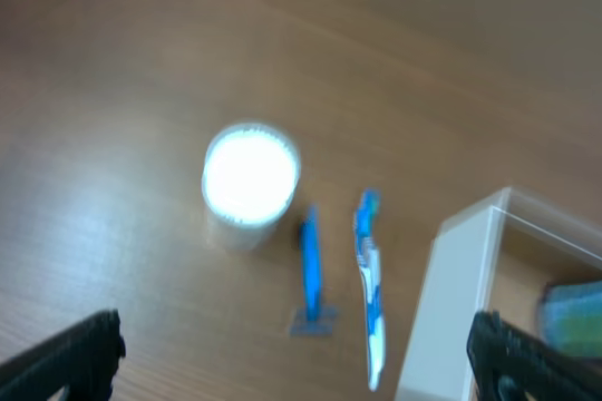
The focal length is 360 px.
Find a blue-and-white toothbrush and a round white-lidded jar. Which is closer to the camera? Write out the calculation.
Blue-and-white toothbrush: at (367, 251), depth ≈ 39.4 cm
Round white-lidded jar: at (253, 165), depth ≈ 32.1 cm
Compare the depths: 32.1 < 39.4
Closer: round white-lidded jar
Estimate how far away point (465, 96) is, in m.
0.528
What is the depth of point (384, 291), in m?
0.380
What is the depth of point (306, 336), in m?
0.345
